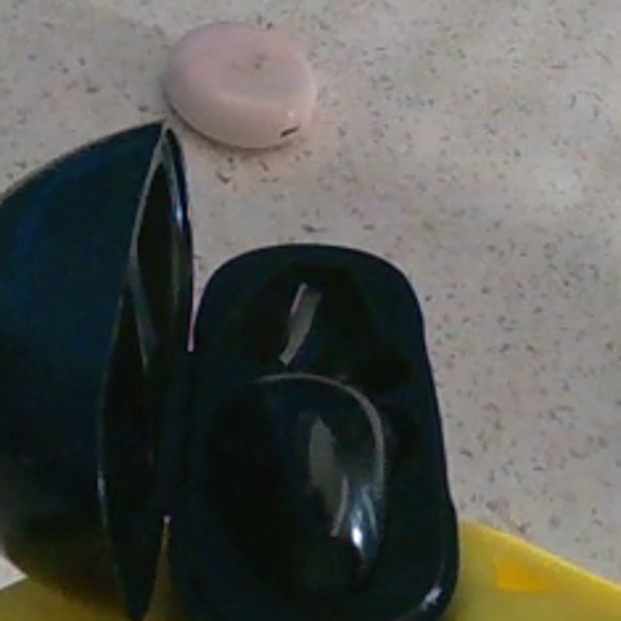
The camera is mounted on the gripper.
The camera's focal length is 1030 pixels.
Right or left: which direction should I push the lid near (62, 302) to widen its gap from the photo's centre line?
A) right B) left

B)

Which side of the image centre is crowded by the lid, left or right?
A) right B) left

B)

